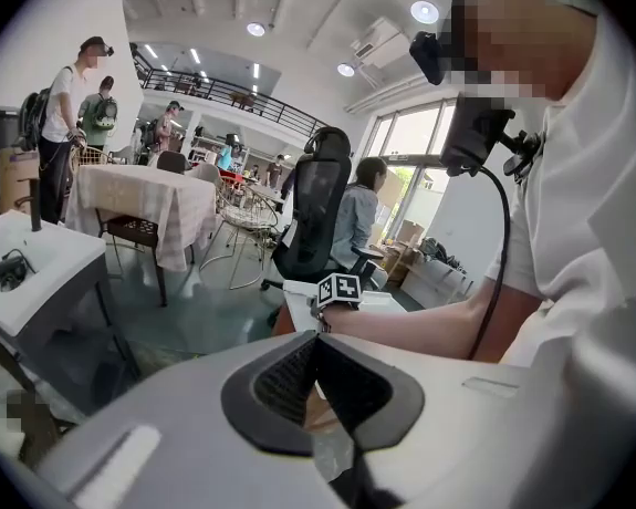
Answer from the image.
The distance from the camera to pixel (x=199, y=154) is four hundred twenty-six centimetres.
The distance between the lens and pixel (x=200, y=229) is one hundred eight centimetres.
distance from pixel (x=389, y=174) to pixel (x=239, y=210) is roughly three hundred centimetres
